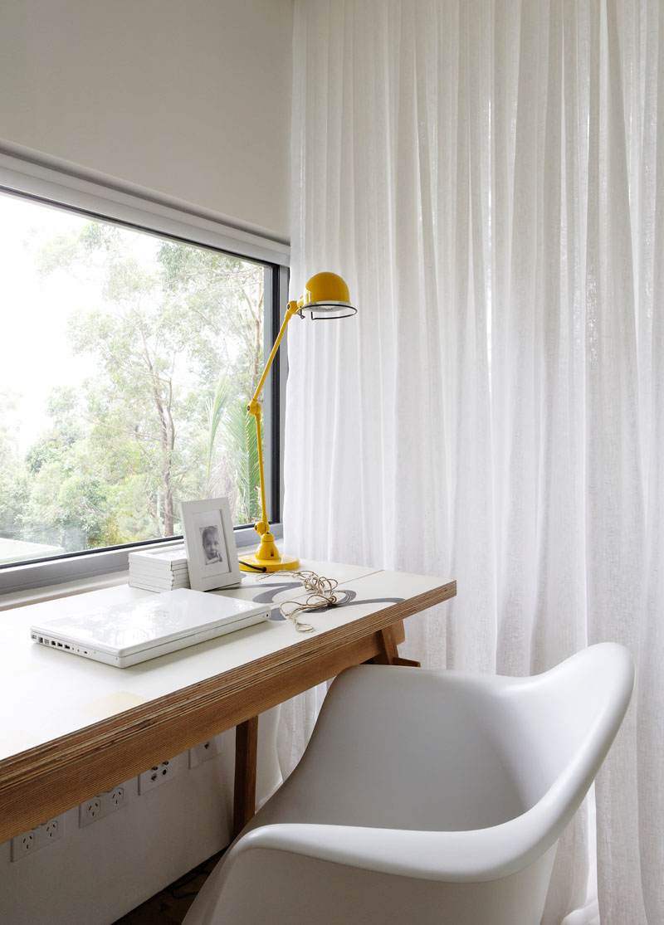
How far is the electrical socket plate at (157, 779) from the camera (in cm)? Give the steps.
Opposite edges: (137, 786), (175, 765)
Actual span ~ 10.9 cm
Apparent span = sqrt((175 - 137)**2 + (786 - 765)**2) = 43 px
Focal length ~ 660 px
Distance from the camera = focal length * actual span / apparent span = 660 * 10.9 / 43 = 167.3 cm
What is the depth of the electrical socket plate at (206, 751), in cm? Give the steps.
Opposite edges: (188, 761), (219, 745)
Actual span ~ 9.5 cm
Apparent span = sqrt((219 - 188)**2 + (761 - 745)**2) = 35 px
Distance from the camera = focal length * actual span / apparent span = 660 * 9.5 / 35 = 179.1 cm
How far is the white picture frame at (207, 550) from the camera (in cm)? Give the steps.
Opposite edges: (205, 499), (216, 589)
Actual span ~ 19.5 cm
Apparent span = sqrt((216 - 205)**2 + (589 - 499)**2) = 91 px
Distance from the camera = focal length * actual span / apparent span = 660 * 19.5 / 91 = 141.4 cm
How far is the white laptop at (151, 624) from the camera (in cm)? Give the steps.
Opposite edges: (56, 648), (267, 604)
Actual span ~ 35.1 cm
Apparent span = sqrt((267 - 56)**2 + (648 - 604)**2) = 216 px
Distance from the camera = focal length * actual span / apparent span = 660 * 35.1 / 216 = 107.2 cm
